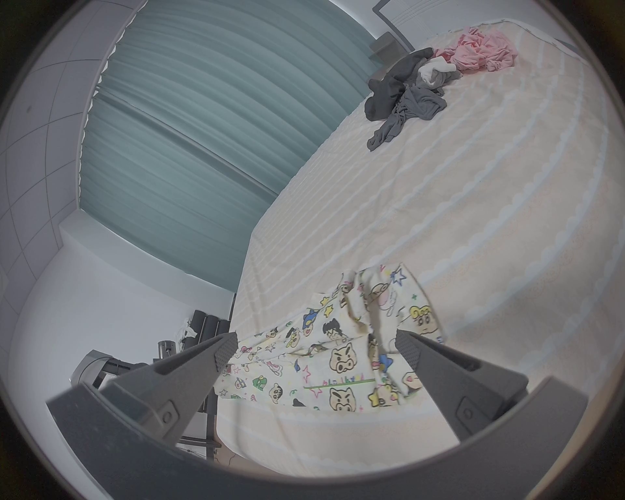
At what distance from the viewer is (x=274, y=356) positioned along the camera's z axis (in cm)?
34.5

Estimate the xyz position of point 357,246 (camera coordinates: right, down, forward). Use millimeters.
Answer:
(95, -9, 344)

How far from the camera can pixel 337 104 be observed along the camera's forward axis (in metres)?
1.12

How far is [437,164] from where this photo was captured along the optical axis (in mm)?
257

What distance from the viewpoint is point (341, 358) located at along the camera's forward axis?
229 mm

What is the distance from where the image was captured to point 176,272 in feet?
6.16

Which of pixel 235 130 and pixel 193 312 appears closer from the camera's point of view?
pixel 235 130

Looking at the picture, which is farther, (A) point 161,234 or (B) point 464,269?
(A) point 161,234

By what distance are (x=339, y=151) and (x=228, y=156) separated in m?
1.07

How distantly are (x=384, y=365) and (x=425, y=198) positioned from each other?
274mm

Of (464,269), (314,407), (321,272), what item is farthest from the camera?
(321,272)

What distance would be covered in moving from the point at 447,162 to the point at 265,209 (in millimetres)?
1604

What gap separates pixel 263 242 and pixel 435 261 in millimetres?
902

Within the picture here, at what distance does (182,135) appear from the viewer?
1029mm

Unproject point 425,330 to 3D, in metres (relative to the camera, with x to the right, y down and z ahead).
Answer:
(0.141, 0.098, 0.173)

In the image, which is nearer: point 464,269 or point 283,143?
point 464,269

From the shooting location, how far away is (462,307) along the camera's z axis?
15.0cm

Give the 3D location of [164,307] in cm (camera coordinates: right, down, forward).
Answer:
(-178.8, 68.3, 158.3)

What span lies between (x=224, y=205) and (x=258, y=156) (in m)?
0.60

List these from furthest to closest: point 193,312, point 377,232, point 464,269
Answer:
point 193,312 > point 377,232 > point 464,269

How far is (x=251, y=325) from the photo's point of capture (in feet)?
1.86

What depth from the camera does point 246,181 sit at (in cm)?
143.6

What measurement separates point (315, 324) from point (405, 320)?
0.15 m
